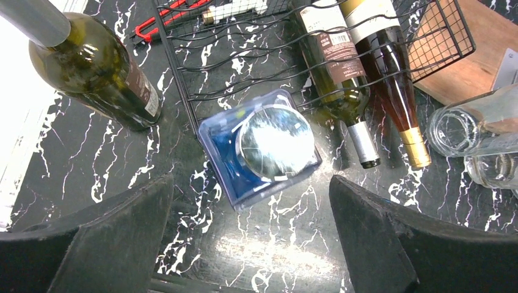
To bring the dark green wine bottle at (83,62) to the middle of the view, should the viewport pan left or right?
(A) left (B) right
A
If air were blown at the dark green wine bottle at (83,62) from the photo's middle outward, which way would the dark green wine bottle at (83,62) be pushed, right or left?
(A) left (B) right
A
